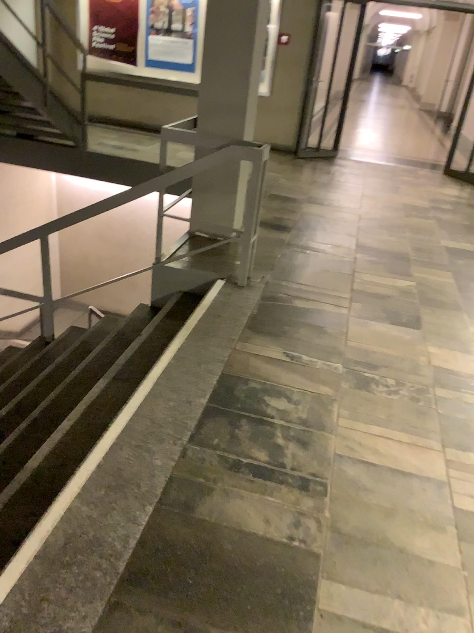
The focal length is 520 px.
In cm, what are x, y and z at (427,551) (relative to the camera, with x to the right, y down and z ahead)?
(65, 82, 176)

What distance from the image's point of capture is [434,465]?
85.1 inches

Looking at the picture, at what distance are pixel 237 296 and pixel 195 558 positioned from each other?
76.1 inches

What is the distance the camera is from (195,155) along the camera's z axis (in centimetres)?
339

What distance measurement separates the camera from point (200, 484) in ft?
6.25

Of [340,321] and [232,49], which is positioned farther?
[232,49]

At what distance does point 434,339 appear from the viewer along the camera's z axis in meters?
3.14

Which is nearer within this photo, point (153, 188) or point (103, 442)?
point (103, 442)

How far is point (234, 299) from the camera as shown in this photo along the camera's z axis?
332cm

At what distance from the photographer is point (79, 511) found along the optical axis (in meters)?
1.73

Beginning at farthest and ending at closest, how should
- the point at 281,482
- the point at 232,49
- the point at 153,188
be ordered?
1. the point at 232,49
2. the point at 153,188
3. the point at 281,482

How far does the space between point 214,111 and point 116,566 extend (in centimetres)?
321

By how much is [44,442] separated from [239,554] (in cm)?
108

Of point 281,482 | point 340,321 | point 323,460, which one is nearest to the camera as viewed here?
point 281,482

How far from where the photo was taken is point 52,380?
3037mm

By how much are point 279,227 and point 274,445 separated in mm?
2913

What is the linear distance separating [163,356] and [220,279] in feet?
3.30

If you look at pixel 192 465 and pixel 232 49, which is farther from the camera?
pixel 232 49

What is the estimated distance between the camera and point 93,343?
3510mm

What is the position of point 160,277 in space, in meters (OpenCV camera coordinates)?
(-0.55, -0.24, 3.78)

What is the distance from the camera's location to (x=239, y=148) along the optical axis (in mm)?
3295

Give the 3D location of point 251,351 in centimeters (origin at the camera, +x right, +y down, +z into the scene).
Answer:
(8, 22, 278)

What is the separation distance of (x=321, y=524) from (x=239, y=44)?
3.24 m
